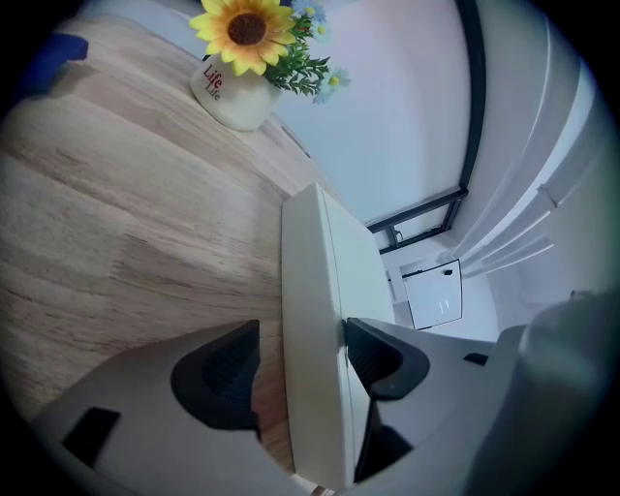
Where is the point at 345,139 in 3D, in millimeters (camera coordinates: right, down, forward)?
(199, -576, 641)

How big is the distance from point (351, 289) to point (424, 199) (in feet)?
5.166

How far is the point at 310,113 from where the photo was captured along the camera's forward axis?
0.514m

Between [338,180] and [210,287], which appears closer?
[210,287]

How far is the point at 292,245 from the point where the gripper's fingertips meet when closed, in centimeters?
7.3

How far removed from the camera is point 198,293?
79 mm

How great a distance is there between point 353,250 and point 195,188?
15.0cm

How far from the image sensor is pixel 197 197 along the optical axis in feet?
0.315

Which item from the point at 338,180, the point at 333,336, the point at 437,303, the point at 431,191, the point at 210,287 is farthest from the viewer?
the point at 437,303

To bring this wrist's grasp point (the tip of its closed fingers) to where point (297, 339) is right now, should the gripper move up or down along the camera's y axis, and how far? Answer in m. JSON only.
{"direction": "down", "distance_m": 0.022}

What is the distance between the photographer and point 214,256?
0.097 m

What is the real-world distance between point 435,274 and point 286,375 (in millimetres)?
2371

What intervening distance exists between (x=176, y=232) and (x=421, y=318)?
2.889 meters

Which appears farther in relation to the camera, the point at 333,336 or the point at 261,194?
the point at 261,194

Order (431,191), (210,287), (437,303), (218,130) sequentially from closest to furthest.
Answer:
(210,287) < (218,130) < (431,191) < (437,303)

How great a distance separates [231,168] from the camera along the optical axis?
0.133 meters

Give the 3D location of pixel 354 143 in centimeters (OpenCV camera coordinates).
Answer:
(25.4, -57.3, 67.0)

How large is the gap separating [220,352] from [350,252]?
0.398 feet

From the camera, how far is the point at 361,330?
75 mm

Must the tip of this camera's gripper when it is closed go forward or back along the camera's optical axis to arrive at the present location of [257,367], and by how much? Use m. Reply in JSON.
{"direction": "back", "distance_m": 0.026}

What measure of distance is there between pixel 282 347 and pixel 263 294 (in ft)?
0.168

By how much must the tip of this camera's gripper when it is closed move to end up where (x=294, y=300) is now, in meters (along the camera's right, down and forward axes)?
(-0.020, -0.007, 0.016)

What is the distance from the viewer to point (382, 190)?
1020 millimetres

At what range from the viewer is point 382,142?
0.659 meters

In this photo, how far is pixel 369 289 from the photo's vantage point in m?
0.137

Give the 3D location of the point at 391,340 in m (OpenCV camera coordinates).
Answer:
(0.038, 0.041, 0.054)

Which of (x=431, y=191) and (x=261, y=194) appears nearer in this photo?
(x=261, y=194)
